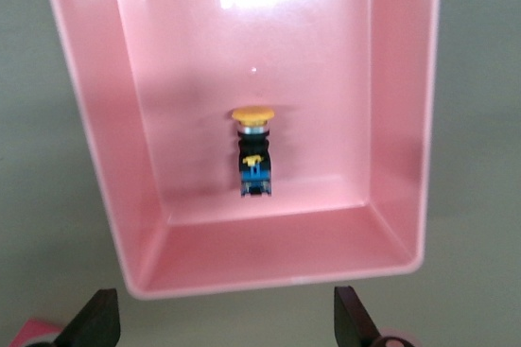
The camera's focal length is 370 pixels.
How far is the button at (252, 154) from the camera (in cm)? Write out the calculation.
True span ~ 8.2 cm
Edge pixels: (252, 108), (252, 196)
Apparent span = 196 - 108 = 88 px
Distance from the camera = focal length * true span / apparent span = 370 * 8.2 / 88 = 34.5 cm
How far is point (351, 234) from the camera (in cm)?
34.7
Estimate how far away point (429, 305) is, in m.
0.44
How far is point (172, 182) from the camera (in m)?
0.38
